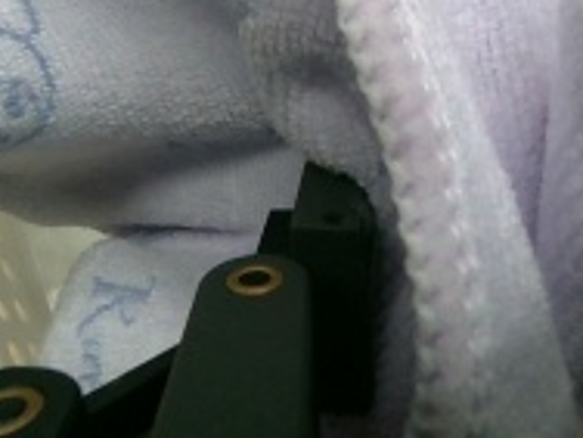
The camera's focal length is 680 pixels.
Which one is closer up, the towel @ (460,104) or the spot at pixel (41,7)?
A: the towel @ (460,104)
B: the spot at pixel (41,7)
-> A
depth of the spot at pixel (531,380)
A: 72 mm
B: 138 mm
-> A
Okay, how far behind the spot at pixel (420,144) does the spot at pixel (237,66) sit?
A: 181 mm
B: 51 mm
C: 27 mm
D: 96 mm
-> C
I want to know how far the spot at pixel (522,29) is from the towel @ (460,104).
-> 16 mm
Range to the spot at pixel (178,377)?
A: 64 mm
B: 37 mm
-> A
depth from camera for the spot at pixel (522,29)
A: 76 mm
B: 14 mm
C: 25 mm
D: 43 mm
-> A
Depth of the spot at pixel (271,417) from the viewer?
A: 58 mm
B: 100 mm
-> A
